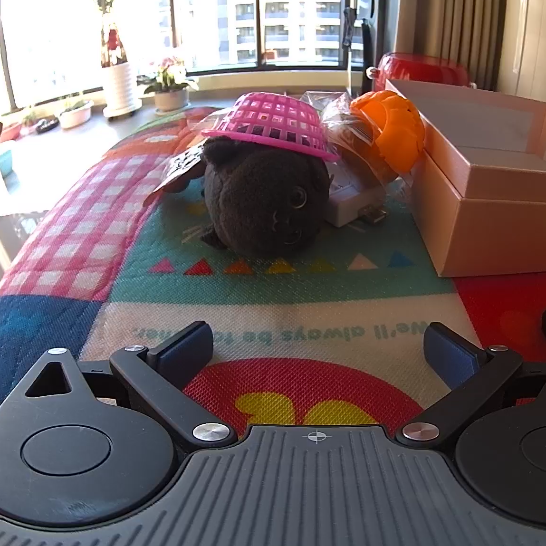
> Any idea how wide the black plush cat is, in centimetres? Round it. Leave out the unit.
6
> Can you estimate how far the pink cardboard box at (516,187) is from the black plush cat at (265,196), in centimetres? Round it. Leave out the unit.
12
